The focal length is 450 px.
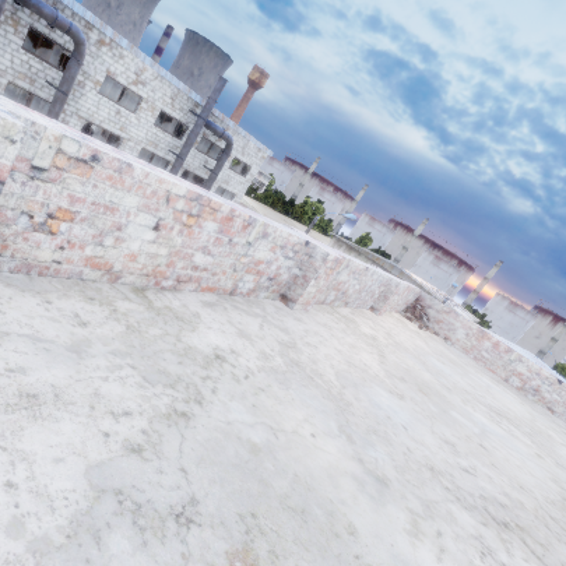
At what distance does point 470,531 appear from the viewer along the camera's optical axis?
288 centimetres

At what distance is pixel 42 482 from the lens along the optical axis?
1.27 meters

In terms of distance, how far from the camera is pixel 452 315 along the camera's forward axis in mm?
13256

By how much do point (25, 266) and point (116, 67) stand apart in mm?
24900

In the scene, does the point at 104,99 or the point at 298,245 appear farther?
the point at 104,99

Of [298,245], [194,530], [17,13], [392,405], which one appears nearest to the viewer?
[194,530]

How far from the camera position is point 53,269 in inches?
97.4

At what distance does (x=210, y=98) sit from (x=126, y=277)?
28.0 meters

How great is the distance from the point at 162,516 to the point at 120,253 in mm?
1841

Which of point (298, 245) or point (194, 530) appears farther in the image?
point (298, 245)

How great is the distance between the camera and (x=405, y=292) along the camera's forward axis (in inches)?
461

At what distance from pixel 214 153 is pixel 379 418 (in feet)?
130

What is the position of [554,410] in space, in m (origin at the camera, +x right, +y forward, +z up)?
(6.69, 12.15, -3.26)

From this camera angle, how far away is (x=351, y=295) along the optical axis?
7920mm

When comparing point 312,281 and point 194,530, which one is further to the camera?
point 312,281

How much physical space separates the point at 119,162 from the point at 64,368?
47.6 inches

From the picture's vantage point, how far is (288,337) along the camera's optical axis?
14.2 ft

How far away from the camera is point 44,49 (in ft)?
85.0

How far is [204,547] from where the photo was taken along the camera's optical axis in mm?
1452

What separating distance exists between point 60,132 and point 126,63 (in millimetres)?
25221

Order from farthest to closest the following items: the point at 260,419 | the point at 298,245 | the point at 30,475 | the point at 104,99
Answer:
the point at 104,99, the point at 298,245, the point at 260,419, the point at 30,475

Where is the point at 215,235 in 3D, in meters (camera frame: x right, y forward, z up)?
(-0.56, 3.61, 0.38)

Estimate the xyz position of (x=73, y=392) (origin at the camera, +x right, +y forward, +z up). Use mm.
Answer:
(-873, 1728, -454)
